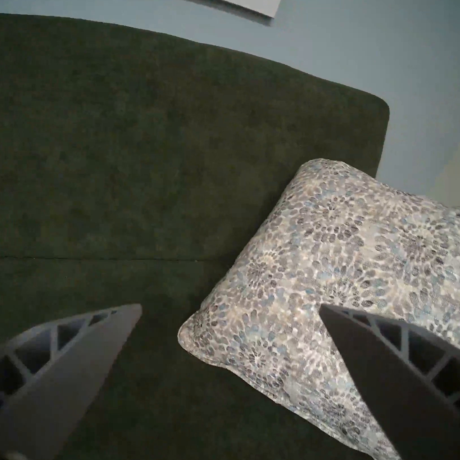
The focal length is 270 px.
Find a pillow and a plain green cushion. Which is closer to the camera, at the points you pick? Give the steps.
Pillow: at (350, 241), depth ≈ 35.7 cm
Plain green cushion: at (91, 139), depth ≈ 44.3 cm
Compare the depths: 35.7 < 44.3
Closer to the camera: pillow
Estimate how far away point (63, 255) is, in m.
0.509
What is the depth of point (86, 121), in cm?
43.2
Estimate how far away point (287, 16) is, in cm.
74.1
